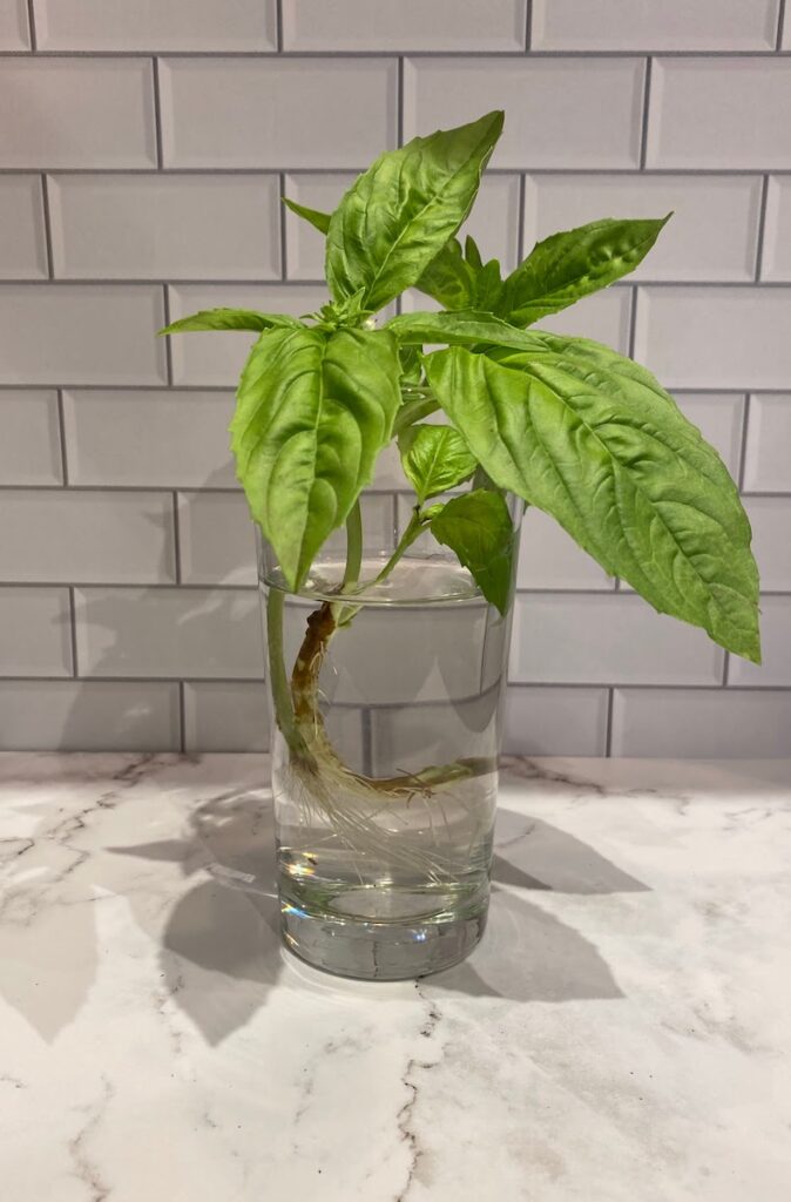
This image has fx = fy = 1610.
Query: Give the depth of the white subway tile located at (332, 188) relative to the camera. Use cm. Round it. Return JSON.
Result: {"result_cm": 64}
Query: Distance, the basil plant located at (486, 400) to the glass base located at (379, 943)? Use cm. Round it. Return JSON.
Result: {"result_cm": 19}
Query: Is the green basil leaf located at (612, 477) less than 100 centimeters away from where the picture was taken? Return JSON.
Result: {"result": true}
